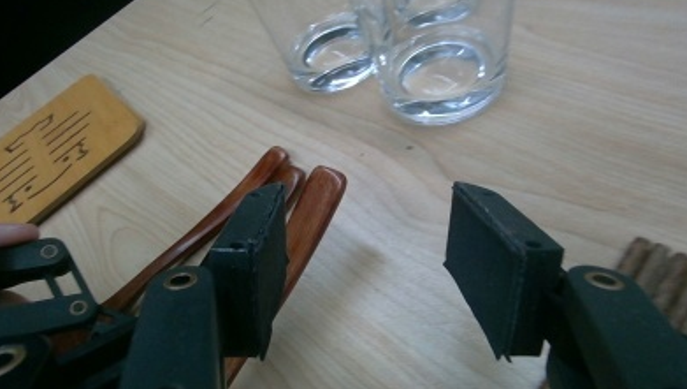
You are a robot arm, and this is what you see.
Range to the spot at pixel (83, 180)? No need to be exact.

Approximately 0.25 m.

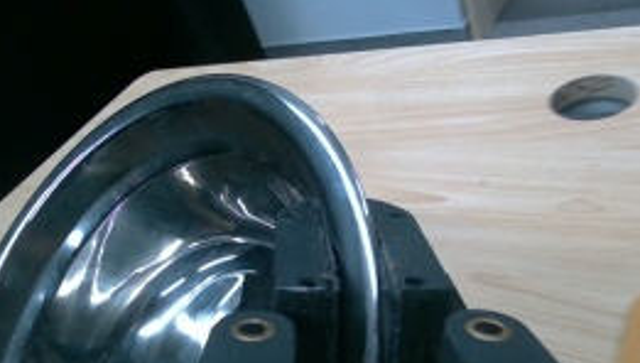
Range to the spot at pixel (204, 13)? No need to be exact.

Approximately 1.63 m.

